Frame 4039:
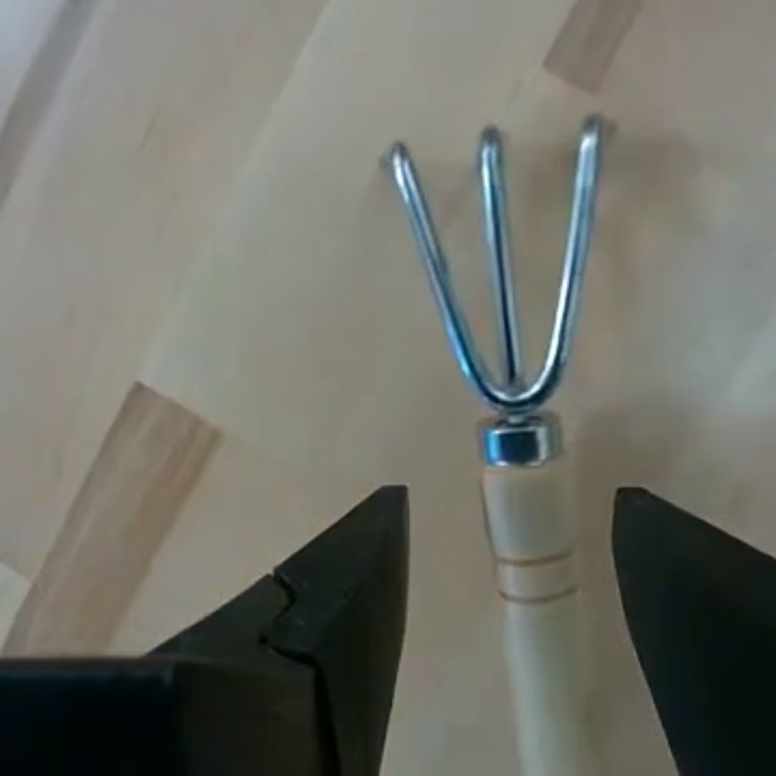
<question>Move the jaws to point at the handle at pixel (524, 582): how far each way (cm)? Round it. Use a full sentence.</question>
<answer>Lining up the fingers on the handle at pixel (524, 582) means moving them 0 cm right and 2 cm down.</answer>
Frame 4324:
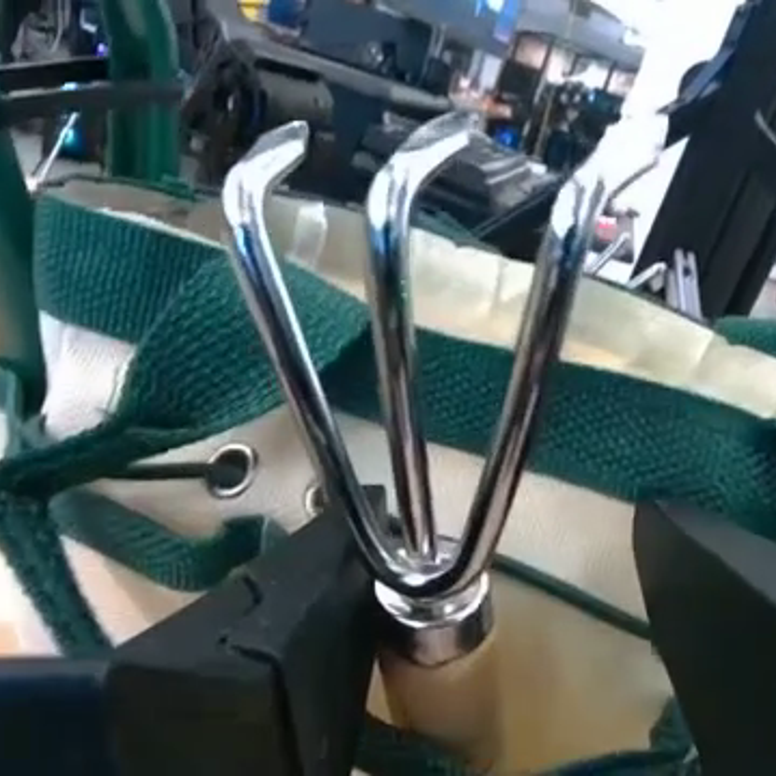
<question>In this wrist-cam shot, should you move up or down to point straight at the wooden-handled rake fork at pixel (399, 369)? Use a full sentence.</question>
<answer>In the camera picture, the vertical way to aim at the wooden-handled rake fork at pixel (399, 369) is up.</answer>
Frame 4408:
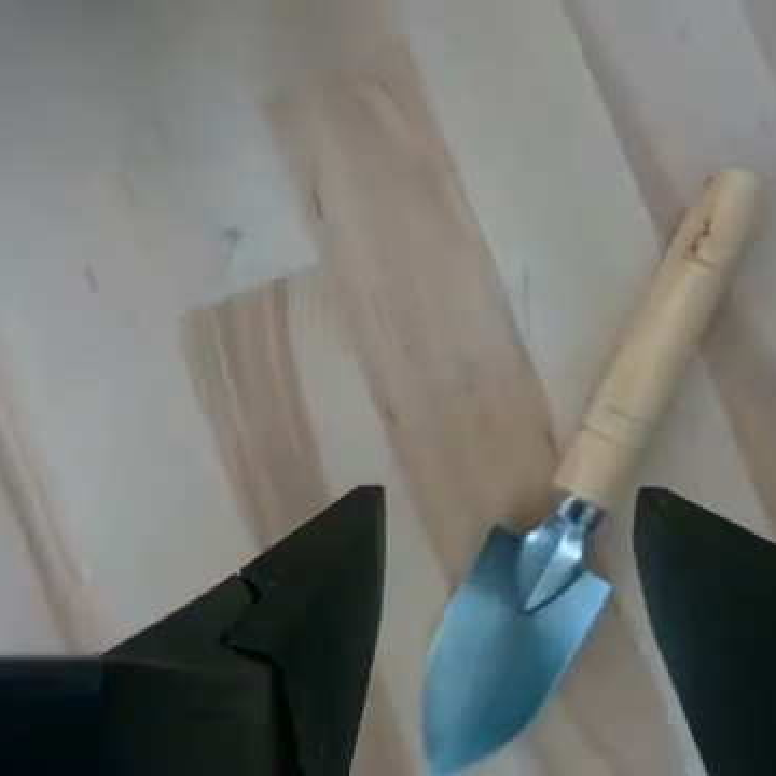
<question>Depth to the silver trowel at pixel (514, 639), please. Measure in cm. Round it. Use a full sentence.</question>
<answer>From the viewpoint of this photo, the silver trowel at pixel (514, 639) is 18 cm away.</answer>
